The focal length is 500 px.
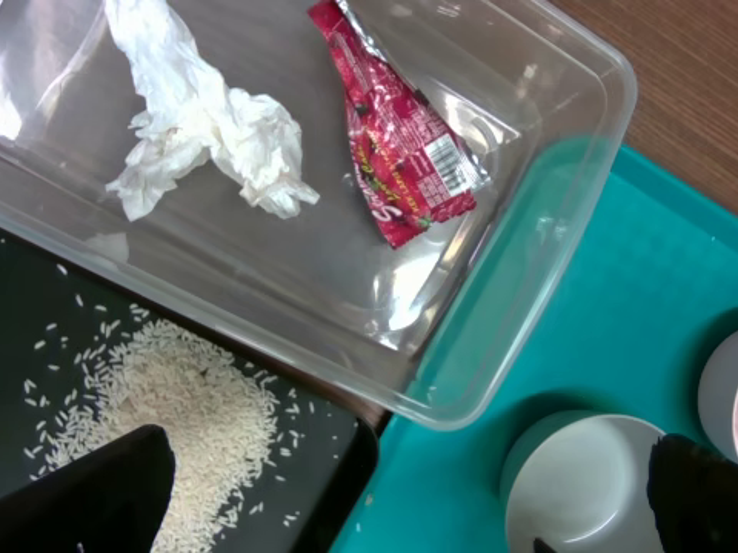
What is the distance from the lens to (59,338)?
11.86 inches

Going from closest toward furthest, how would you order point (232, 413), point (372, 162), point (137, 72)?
point (137, 72), point (372, 162), point (232, 413)

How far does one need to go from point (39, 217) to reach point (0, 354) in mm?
90

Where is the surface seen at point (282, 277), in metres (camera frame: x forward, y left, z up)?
(0.308, 0.052, 0.000)

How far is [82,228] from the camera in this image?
0.931 ft

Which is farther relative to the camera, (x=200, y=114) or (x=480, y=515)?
(x=480, y=515)

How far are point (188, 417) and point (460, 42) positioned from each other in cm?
27.5

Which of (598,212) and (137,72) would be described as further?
(598,212)

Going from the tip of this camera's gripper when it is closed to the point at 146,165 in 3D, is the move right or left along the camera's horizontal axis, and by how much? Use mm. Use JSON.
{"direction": "left", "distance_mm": 114}

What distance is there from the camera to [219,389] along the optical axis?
1.007ft

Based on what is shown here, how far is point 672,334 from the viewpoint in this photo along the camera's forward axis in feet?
1.066

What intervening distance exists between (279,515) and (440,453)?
4.24 inches

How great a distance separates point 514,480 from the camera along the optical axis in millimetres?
296

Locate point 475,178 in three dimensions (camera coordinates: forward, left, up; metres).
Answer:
(0.286, -0.062, 0.057)

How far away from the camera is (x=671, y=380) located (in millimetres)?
326

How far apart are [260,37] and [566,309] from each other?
0.254m

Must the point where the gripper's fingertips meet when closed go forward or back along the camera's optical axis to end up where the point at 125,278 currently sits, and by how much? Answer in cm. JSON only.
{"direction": "forward", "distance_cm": 11.8}

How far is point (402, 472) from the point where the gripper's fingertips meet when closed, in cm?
24.2

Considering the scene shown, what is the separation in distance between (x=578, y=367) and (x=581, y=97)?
6.89 inches

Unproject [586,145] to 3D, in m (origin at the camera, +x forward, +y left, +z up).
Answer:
(0.219, -0.099, 0.060)

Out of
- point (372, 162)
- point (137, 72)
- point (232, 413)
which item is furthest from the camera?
point (232, 413)

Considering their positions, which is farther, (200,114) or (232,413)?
(232,413)

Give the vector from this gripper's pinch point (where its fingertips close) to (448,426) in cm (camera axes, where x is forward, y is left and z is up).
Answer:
(11.5, -2.6, -3.0)

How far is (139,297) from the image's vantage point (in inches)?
11.93

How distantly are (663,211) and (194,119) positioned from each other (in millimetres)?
293

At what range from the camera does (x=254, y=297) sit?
1.011 feet

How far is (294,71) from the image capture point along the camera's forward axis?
302 millimetres
